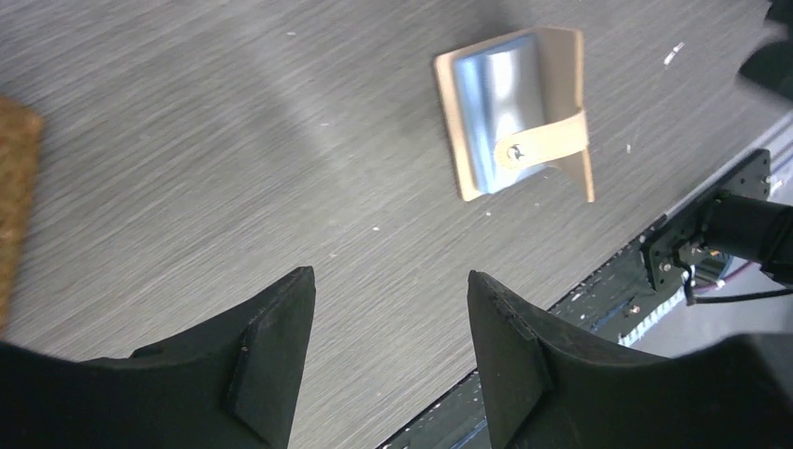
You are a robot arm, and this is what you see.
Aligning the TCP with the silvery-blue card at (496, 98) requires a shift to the right.
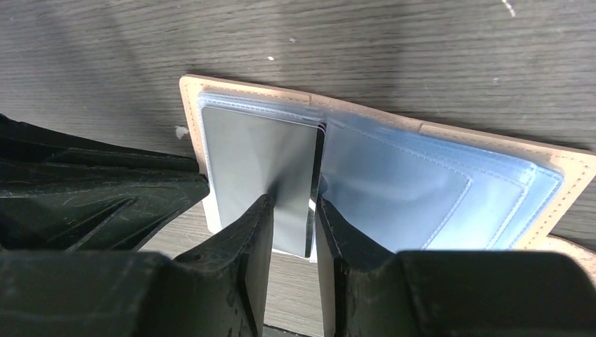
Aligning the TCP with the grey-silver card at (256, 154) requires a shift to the left.
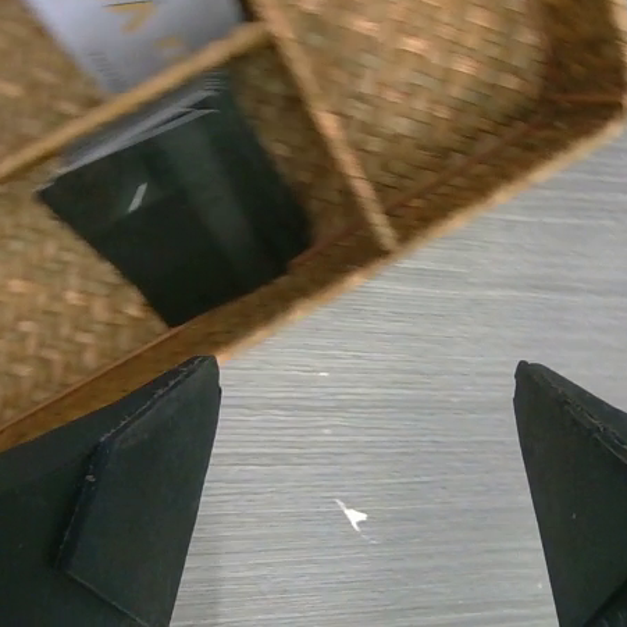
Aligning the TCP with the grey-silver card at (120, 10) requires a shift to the left.
